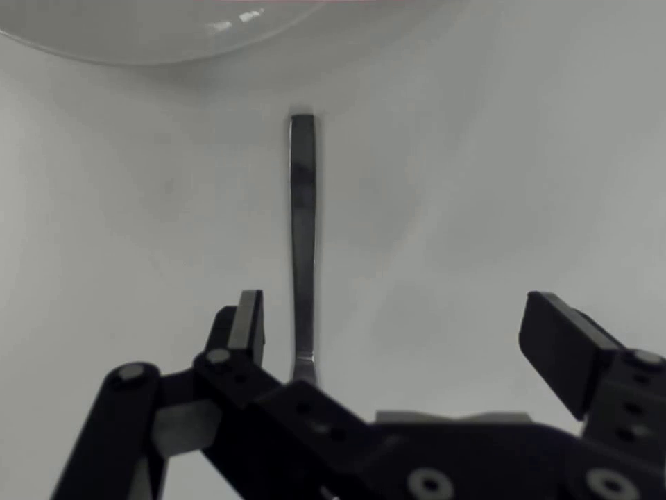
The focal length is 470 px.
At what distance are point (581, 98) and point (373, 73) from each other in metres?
0.08

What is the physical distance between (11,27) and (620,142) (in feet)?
0.76

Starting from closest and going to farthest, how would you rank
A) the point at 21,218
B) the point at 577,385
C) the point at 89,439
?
the point at 89,439, the point at 577,385, the point at 21,218

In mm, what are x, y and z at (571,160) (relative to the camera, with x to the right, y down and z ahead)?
(92, -35, 192)

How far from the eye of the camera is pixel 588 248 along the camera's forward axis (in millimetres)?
204

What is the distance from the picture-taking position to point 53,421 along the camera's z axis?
260mm

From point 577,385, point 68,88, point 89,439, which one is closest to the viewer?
point 89,439

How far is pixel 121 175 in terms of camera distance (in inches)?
8.10

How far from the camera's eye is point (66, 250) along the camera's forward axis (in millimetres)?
220

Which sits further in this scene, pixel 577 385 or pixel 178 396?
pixel 577 385

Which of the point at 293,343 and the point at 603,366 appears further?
the point at 293,343

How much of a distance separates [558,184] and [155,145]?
0.17 meters

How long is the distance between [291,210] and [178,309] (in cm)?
7.7

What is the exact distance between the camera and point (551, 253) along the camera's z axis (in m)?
0.21

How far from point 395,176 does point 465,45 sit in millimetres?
54

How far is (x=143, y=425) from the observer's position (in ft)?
0.29

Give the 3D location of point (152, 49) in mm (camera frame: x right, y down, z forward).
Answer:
(-65, -72, 165)

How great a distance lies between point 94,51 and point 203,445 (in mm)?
142

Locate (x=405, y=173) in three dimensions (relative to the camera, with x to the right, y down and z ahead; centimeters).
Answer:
(2.9, -3.2, 19.8)

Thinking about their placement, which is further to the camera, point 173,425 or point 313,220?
point 313,220

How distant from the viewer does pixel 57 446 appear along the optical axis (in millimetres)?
266

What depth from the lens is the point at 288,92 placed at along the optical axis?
190 mm

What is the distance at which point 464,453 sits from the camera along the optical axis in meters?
0.08
